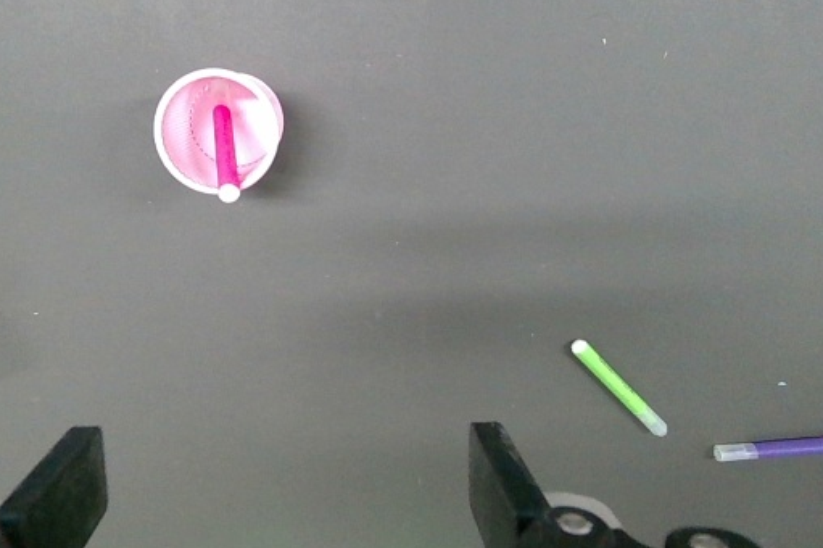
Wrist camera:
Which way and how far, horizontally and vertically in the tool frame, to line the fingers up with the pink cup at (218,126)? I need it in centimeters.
7.6 left; 11.3 up
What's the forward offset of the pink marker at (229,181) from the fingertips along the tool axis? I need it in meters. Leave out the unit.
0.287
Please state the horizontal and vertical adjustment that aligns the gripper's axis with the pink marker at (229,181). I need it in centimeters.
6.1 left; 7.1 up
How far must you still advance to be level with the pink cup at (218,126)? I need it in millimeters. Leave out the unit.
330
